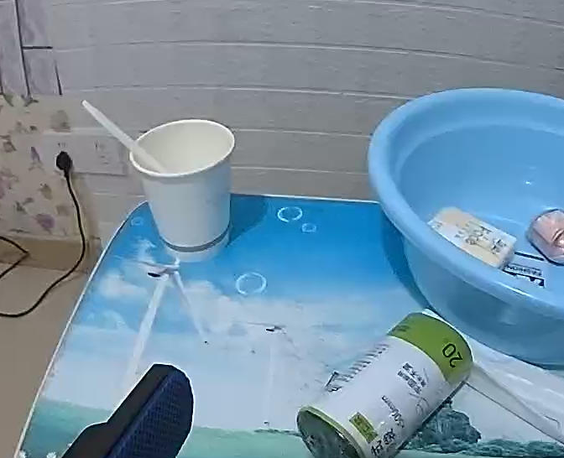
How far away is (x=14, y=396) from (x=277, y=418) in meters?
0.85

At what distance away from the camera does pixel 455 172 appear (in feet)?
1.27

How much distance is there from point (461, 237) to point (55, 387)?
29.4 centimetres

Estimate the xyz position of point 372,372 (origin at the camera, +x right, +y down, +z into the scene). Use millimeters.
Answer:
(42, 70, 245)

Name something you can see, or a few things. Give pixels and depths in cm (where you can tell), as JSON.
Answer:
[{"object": "green-and-white can", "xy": [388, 405], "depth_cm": 23.1}, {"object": "blue basin", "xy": [542, 321]}, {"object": "picture-printed table", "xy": [208, 312], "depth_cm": 34.1}, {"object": "yellow box", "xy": [472, 235]}, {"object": "paper cup", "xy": [181, 187], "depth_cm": 32.9}]

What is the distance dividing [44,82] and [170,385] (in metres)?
0.89

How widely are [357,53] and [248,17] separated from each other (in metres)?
0.17

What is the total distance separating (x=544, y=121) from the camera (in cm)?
38.3

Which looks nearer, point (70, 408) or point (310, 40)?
point (70, 408)

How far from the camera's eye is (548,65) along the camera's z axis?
687 millimetres

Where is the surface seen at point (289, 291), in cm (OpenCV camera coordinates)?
(0.4, 4.3, 35.4)

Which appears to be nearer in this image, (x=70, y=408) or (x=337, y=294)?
(x=70, y=408)

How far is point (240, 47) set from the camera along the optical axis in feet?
2.47

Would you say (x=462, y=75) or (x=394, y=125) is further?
(x=462, y=75)

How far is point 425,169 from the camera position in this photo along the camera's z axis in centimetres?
37.1

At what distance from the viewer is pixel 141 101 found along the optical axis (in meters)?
0.84

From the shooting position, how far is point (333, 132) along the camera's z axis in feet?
2.71

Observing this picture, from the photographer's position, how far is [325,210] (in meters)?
0.42
